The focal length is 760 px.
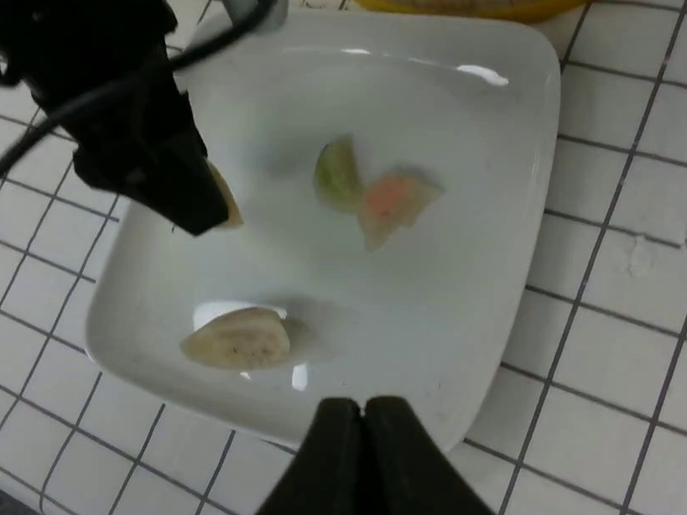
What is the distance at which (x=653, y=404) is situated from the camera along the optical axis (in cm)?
33.8

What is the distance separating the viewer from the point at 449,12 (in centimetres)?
41.7

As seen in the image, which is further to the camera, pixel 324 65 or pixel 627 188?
pixel 324 65

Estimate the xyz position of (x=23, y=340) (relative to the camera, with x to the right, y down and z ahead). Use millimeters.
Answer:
(-199, 51, 471)

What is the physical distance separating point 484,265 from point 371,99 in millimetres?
122

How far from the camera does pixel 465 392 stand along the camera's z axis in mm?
350

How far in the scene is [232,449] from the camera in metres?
0.40

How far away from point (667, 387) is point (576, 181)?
0.11 m

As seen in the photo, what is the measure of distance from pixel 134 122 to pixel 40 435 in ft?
0.77

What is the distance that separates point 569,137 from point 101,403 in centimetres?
29.7

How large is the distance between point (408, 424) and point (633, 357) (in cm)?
27.4

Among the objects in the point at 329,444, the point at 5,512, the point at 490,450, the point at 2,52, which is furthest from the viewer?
the point at 5,512

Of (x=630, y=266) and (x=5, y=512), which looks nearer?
(x=630, y=266)

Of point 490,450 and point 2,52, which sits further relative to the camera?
point 490,450

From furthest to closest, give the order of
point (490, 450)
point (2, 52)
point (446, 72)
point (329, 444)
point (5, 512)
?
point (5, 512)
point (446, 72)
point (490, 450)
point (2, 52)
point (329, 444)

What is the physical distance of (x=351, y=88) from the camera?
0.44 metres

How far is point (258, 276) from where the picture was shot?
0.42 m

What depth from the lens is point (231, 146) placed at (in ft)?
1.51

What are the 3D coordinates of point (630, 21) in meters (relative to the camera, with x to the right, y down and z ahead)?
(0.149, -0.123, 0.400)

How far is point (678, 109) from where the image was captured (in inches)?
14.84

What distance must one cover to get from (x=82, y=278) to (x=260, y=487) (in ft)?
0.59

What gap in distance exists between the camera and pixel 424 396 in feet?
1.20

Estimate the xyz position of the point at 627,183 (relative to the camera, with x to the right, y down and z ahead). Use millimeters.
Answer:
(138, -36, 374)
